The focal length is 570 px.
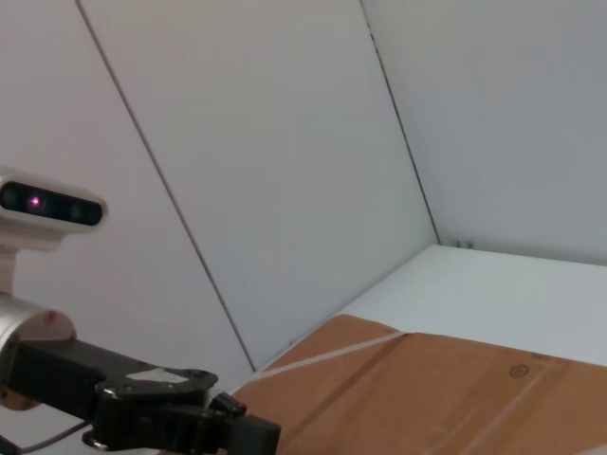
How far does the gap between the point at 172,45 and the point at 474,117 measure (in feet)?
1.489

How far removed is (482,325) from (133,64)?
0.586 metres

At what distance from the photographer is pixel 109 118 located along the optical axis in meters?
0.771

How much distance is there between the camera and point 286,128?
35.74 inches

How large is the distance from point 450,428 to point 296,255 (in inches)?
16.76

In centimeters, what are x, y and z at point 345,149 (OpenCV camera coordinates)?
(6.0, -13.5, 96.9)

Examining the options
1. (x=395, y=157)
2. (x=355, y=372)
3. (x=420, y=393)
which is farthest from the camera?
(x=395, y=157)

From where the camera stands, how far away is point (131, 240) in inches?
31.70

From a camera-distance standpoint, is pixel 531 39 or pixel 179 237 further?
pixel 179 237

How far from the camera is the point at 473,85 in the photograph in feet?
2.775

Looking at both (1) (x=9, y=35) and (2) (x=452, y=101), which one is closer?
(1) (x=9, y=35)

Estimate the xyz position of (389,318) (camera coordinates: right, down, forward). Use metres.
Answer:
(0.124, 0.141, 0.897)

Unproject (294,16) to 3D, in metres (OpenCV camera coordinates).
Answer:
(-0.024, -0.327, 0.888)

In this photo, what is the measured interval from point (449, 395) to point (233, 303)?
1.258ft

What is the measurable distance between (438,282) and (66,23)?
0.658 meters

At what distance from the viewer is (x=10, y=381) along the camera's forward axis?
400 millimetres

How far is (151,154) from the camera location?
2.643 feet

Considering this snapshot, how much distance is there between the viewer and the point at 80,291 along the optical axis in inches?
30.61

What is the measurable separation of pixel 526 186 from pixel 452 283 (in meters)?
0.188

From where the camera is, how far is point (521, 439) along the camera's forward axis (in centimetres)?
54.0

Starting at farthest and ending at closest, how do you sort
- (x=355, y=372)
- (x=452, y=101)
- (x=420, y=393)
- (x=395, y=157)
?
(x=395, y=157)
(x=452, y=101)
(x=355, y=372)
(x=420, y=393)

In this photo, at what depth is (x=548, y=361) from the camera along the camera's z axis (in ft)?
2.085
